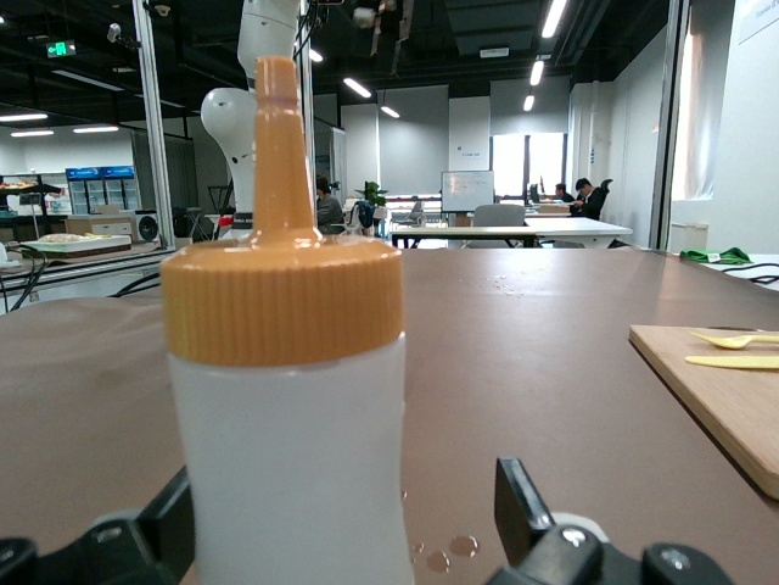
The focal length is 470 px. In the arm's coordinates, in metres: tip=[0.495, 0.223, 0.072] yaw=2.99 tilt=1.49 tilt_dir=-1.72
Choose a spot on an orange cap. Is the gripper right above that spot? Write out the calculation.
Orange cap: at (285, 295)
Spot straight below the gripper: below the picture
Gap right in the picture ≈ -0.007 m
Gap up in the picture ≈ -0.069 m (measured in the arm's xy plane; from this camera angle, the point appears above the landing spot)
Picture right, in the arm's axes = (cos(yaw), sin(yaw)) = (cos(2.99), sin(2.99)) = (-0.989, 0.151)
Picture up, in the arm's axes = (-sin(yaw), cos(yaw)) = (-0.151, -0.989)
Move = gap right × picture right + gap up × picture up = -0.007 × (-0.989, 0.151) + (-0.069) × (-0.151, -0.989) = (0.017, 0.067) m
Target = tip + move = (0.495, 0.223) + (0.017, 0.067) = (0.512, 0.290) m
Distance to move = √(0.017² + 0.067²) = 0.069 m
Lined up (within 0.02 m)? 0.069 ≥ 0.02, so no
